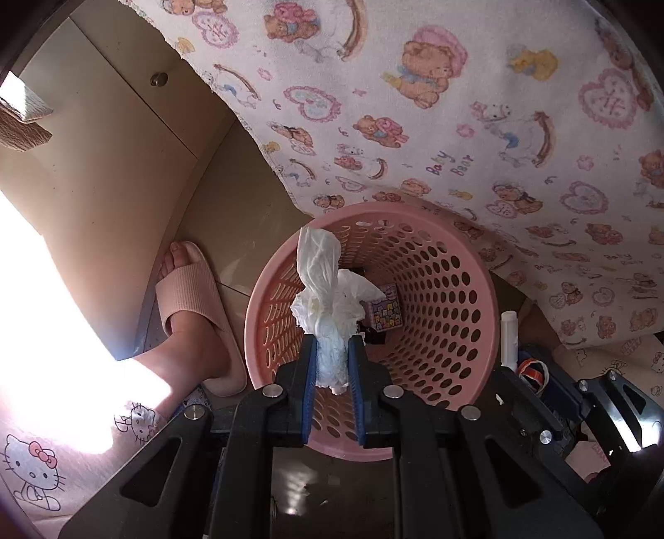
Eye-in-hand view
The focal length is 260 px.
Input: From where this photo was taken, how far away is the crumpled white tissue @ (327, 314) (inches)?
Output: 4.8 in
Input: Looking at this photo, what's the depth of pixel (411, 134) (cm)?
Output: 12.4 cm
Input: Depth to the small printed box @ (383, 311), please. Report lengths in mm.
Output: 399 mm
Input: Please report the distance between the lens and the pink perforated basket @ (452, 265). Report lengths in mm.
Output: 249 mm
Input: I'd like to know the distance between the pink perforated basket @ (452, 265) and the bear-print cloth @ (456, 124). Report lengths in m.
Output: 0.178 m
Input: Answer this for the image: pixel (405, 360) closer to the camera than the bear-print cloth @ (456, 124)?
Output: nope
